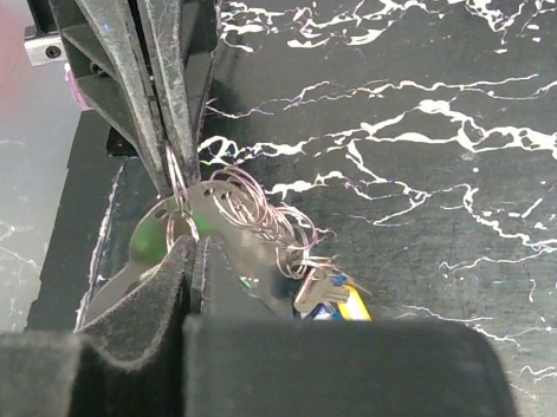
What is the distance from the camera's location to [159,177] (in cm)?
14.8

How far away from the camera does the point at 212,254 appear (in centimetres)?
12.4

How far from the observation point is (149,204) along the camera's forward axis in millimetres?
415

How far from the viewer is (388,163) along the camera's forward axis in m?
0.370

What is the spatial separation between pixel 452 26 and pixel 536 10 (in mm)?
57

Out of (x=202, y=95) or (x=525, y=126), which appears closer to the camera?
(x=202, y=95)

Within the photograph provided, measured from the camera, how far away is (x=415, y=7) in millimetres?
419

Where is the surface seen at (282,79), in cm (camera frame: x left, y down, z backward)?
(-0.2, -10.8, -42.8)

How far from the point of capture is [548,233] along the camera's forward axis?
0.323 metres

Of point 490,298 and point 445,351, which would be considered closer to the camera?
point 445,351

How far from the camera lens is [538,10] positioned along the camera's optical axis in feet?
1.269

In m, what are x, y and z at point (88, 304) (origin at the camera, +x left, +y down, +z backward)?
(0.149, 0.075, -0.389)

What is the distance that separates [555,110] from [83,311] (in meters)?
0.364

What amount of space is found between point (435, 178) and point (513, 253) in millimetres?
67

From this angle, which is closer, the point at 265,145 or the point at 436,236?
the point at 436,236

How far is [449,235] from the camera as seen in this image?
0.338 m

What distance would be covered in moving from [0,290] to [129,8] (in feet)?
1.185

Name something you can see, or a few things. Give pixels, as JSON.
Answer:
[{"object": "grey fob", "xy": [138, 242]}, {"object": "yellow key", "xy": [354, 306]}, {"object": "keyring", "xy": [176, 177]}]
